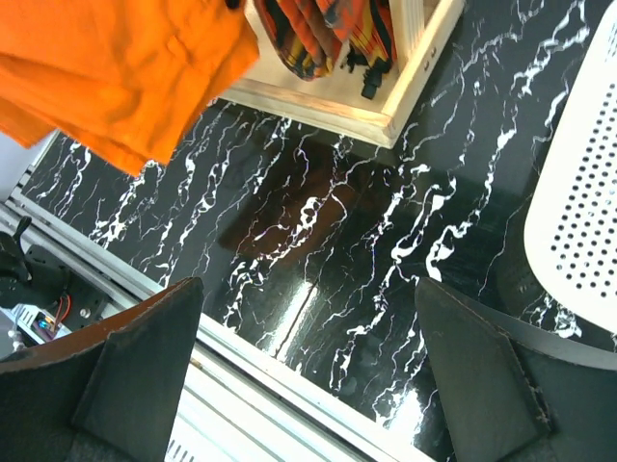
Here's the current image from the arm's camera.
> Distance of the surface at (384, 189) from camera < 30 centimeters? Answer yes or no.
no
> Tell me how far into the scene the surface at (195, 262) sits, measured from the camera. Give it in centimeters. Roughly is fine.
about 52 centimeters
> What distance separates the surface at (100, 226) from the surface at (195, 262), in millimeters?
about 196 millimeters
